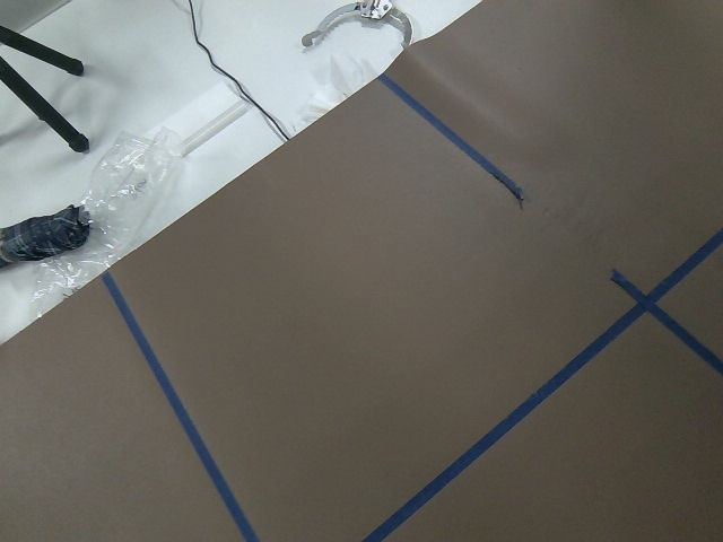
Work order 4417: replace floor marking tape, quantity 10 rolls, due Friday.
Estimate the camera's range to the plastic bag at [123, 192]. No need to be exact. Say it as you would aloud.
Seventy-five centimetres
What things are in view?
Blue tape strips, a clear plastic bag, a dark plaid bundle, a thin black cable, black leg-like rods and a curved metal piece.
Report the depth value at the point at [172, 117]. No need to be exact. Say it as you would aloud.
Eighty-three centimetres
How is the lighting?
Dim and fairly even
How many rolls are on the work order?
10 rolls
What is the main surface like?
Flat, plain brown covering
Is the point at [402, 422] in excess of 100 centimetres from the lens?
No
